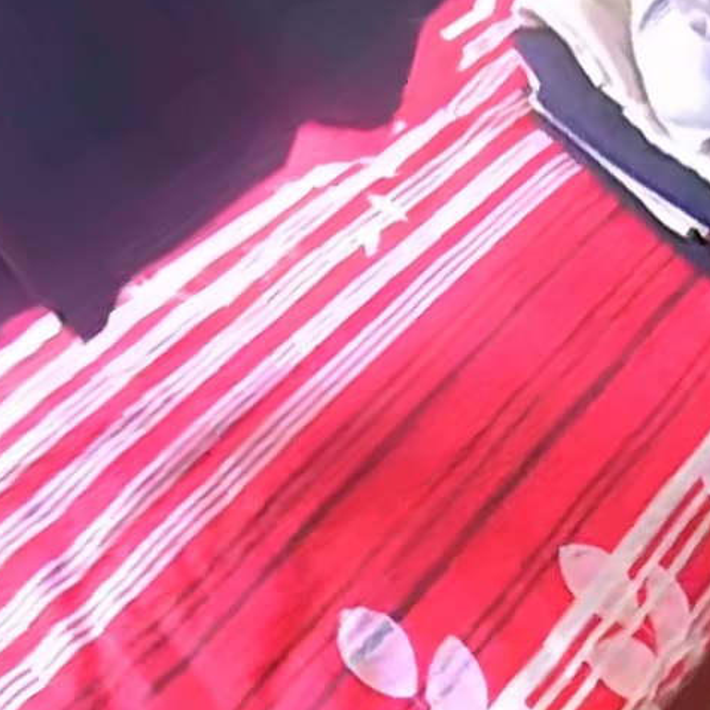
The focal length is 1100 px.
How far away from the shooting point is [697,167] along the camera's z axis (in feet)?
2.466

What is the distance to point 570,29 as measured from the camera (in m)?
0.837

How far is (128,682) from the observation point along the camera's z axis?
23.02 inches

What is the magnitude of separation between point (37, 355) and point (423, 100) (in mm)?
388

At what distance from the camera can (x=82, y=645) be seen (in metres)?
0.600

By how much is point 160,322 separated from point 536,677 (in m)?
0.371

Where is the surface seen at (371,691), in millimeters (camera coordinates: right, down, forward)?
(8, 180, 571)

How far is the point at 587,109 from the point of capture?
826 mm

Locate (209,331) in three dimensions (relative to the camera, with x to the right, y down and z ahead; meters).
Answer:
(-0.099, -0.014, 0.771)

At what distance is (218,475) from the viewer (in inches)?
26.49

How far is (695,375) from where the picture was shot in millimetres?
700

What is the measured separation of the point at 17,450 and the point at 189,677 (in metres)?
0.208

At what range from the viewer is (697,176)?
74.7cm

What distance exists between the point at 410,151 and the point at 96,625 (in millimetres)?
467

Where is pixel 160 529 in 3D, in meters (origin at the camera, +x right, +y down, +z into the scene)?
(-0.114, 0.103, 0.646)

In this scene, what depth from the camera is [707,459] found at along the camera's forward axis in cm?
65.7

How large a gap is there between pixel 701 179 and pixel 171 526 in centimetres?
41.6

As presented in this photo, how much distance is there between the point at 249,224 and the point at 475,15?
0.330 m
